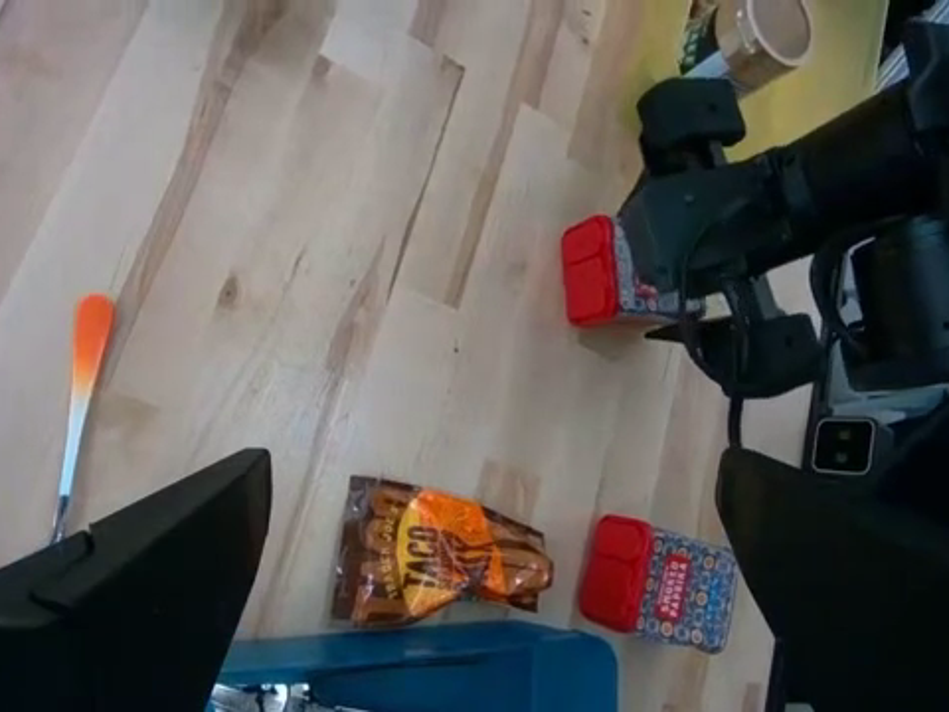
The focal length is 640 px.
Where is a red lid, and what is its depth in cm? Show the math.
Pixel: (615, 580)
Edge pixels: (604, 623), (628, 519)
Size in pixels = sqrt((628 - 604)**2 + (623 - 519)**2) = 107 px
Actual size ~ 6.3 cm
Depth = focal length * actual size / size in pixels = 640 * 6.3 / 107 = 37.7 cm
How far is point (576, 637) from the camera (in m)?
0.336
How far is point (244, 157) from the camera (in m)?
0.348
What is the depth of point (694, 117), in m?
0.360
